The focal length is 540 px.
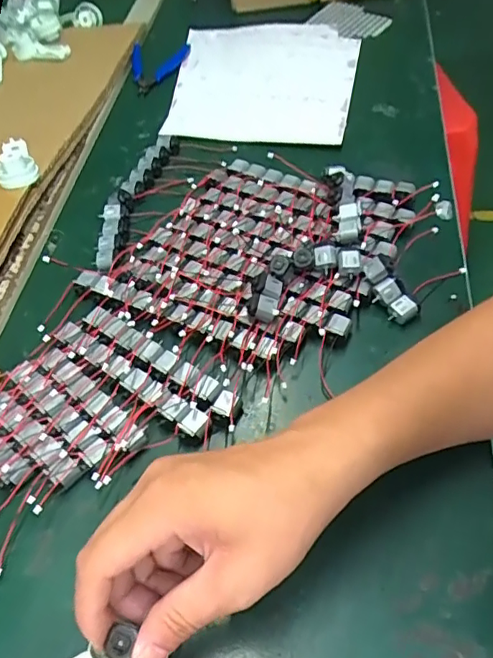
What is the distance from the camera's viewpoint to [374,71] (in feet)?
2.103

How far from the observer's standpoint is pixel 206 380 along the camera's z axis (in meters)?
0.405

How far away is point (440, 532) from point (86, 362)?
0.925 feet

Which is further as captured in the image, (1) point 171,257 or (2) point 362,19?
(2) point 362,19

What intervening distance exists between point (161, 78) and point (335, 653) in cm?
64.1

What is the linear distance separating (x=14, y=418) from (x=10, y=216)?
0.201 metres

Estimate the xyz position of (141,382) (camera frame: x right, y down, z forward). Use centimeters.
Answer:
(-8.0, 4.1, 41.0)

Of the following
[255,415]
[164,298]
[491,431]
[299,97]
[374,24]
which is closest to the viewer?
[491,431]

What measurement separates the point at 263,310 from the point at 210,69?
0.423 m

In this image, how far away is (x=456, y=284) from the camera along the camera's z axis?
18.36 inches

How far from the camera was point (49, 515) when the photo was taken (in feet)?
1.191

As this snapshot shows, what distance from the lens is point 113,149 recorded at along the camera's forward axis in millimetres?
610

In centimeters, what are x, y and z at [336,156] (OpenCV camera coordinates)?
(9.1, -17.6, 54.8)

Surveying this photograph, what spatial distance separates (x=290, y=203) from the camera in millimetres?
511

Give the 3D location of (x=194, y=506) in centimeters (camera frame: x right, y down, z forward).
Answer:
(-2.5, 8.3, 25.2)

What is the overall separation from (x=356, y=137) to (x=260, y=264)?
8.86 inches

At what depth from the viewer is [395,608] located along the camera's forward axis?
0.322m

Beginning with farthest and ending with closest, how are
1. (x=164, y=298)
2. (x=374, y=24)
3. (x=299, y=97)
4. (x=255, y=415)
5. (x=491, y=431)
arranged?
(x=374, y=24) → (x=299, y=97) → (x=164, y=298) → (x=255, y=415) → (x=491, y=431)

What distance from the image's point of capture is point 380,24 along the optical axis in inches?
28.51

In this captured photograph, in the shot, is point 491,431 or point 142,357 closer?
point 491,431

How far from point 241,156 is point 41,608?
445mm

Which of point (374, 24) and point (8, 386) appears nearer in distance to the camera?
point (8, 386)

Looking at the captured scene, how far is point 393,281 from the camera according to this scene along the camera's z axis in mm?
439
